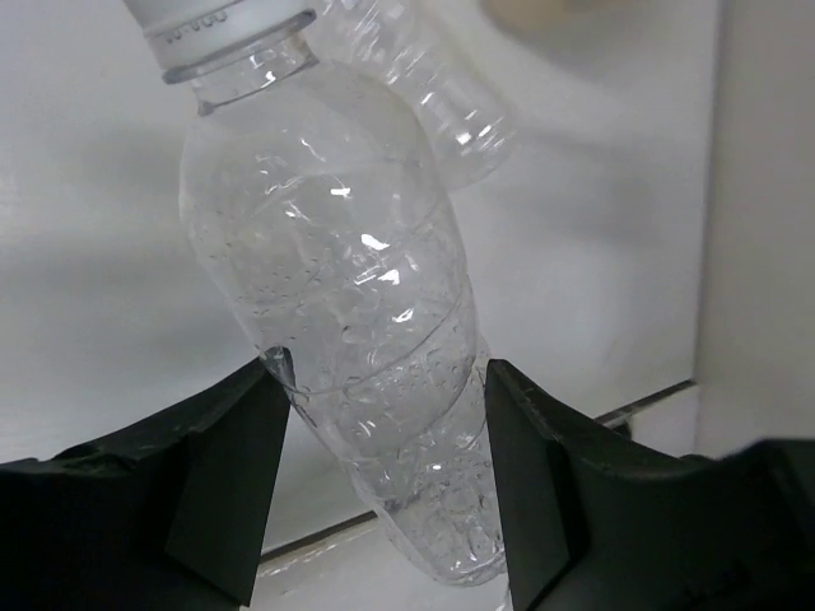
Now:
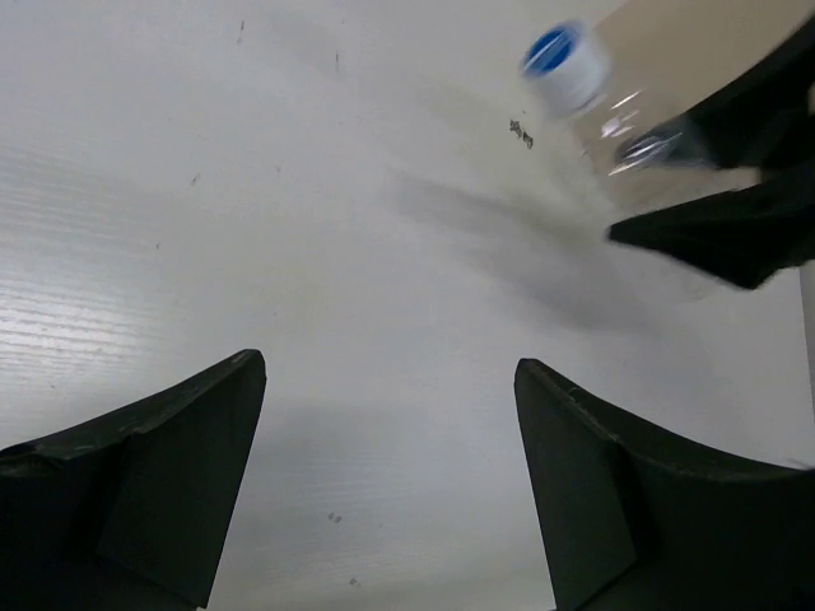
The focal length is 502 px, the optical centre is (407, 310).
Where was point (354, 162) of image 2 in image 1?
out of view
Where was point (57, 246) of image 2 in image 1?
out of view
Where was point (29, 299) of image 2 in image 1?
out of view
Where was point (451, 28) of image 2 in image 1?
out of view
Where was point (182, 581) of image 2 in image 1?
on the gripper
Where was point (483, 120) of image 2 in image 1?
out of view
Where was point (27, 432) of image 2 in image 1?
out of view
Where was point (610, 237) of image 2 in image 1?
moved
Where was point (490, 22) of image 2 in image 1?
out of view
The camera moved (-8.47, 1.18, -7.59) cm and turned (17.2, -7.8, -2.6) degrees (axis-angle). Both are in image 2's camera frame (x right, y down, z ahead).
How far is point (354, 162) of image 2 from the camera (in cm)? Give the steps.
Same point in image 1: out of view, so can't triangulate
Depth ≈ 33.4 cm
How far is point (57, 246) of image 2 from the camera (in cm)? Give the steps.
Same point in image 1: out of view, so can't triangulate
Depth ≈ 23.8 cm
